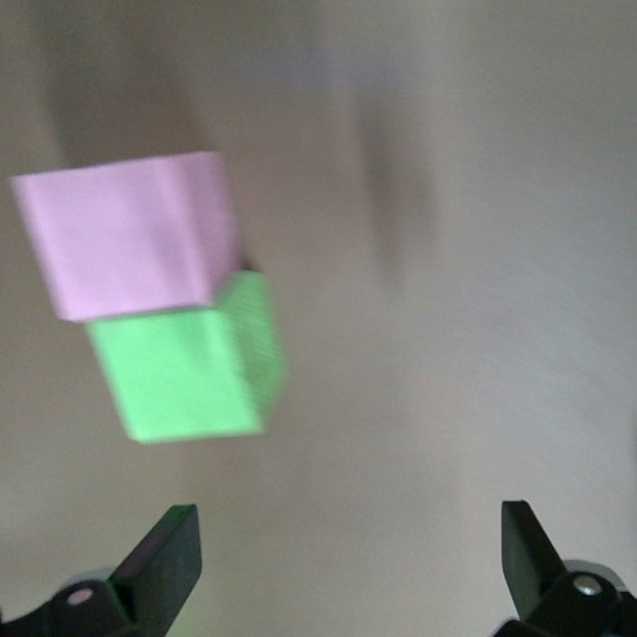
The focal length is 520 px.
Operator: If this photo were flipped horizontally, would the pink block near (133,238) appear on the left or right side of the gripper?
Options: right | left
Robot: right
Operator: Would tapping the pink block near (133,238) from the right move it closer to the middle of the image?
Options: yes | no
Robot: no
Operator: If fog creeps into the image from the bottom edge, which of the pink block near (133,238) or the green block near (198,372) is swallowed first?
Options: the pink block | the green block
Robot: the green block
